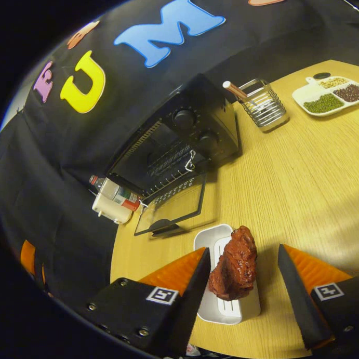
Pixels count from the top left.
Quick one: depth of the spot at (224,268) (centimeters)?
about 11.5 centimeters

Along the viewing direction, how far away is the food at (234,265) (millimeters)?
about 112 millimeters

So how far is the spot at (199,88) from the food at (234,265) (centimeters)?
about 33.7 centimeters

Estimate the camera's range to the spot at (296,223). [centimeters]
about 15.0 centimeters

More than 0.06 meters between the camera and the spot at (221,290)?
yes

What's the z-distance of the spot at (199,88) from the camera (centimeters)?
about 29.1 centimeters

